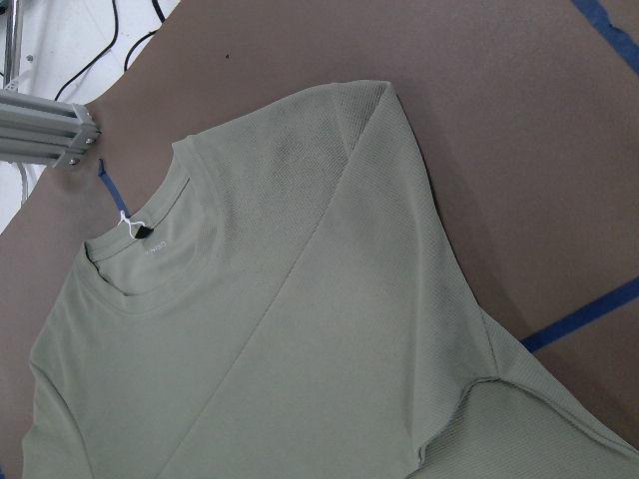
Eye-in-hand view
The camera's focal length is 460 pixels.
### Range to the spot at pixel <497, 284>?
~30.7cm

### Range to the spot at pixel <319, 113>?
~36.1cm

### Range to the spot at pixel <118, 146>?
~46.6cm

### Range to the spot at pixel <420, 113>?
~32.6cm

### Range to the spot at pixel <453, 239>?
~32.0cm

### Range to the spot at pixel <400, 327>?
~33.7cm

